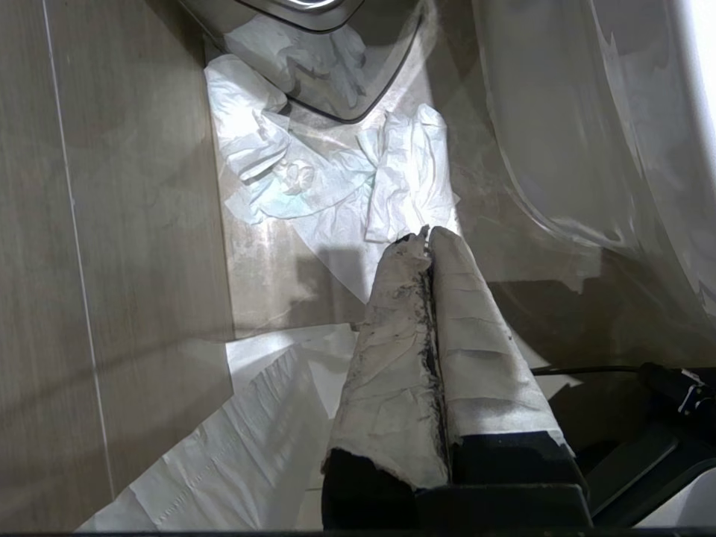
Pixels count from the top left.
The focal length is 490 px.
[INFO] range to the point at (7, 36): 296 millimeters
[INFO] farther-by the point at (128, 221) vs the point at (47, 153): 91 millimeters
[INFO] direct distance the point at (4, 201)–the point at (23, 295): 54 millimeters
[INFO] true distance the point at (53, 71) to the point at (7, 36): 38 millimeters
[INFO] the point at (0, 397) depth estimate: 266 millimeters
